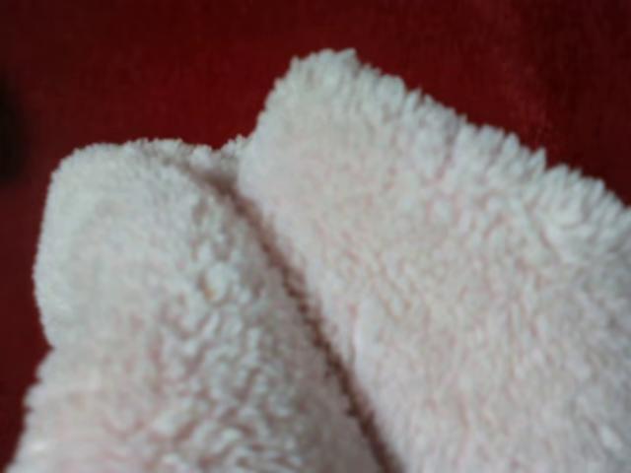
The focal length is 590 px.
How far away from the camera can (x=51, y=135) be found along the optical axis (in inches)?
5.48

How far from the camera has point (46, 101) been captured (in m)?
0.138

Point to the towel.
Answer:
[344, 296]

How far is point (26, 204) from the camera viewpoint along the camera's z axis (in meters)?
0.142
